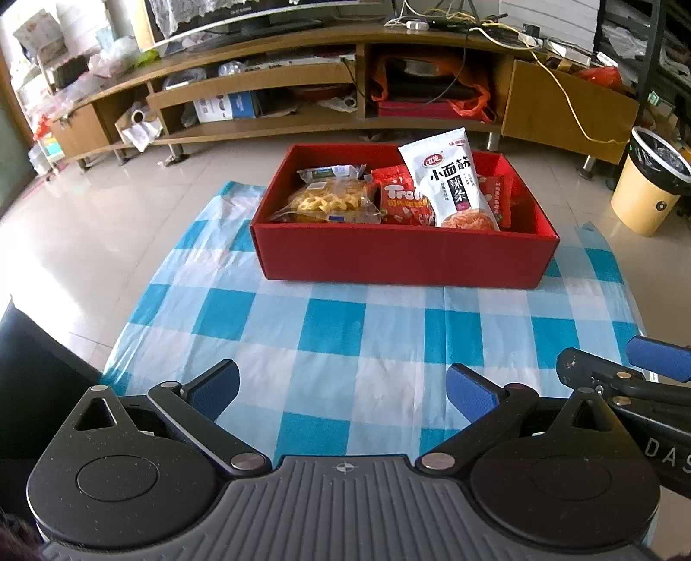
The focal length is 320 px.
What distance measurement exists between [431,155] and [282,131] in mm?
711

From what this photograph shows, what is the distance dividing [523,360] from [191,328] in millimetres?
315

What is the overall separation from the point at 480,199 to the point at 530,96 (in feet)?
2.178

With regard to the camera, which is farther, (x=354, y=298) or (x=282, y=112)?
(x=282, y=112)

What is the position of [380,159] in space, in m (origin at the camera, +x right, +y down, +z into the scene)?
(0.045, -0.170, 0.387)

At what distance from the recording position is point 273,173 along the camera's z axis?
35.50 inches

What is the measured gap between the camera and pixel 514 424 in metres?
0.072

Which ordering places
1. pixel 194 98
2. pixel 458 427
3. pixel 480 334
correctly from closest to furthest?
pixel 458 427
pixel 480 334
pixel 194 98

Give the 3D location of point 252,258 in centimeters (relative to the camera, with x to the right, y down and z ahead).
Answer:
(-10.1, -3.7, 34.4)

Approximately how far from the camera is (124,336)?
0.956 ft

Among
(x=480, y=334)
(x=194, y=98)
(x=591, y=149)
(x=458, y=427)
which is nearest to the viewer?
(x=458, y=427)

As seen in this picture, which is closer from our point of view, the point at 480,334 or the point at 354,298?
the point at 480,334

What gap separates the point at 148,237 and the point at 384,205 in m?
0.776

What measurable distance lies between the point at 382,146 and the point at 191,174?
33.56 inches

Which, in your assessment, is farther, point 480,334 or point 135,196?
point 135,196

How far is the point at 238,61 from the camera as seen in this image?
2.318 feet

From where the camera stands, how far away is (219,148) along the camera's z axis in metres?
1.041

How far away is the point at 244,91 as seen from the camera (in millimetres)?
824

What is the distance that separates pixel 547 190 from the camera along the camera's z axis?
79.5 centimetres

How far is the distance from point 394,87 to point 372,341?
2.551 feet

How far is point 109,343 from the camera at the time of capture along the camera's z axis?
23.61 inches

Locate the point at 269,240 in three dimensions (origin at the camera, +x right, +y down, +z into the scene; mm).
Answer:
(-66, -45, 276)

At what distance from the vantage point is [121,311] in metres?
0.652
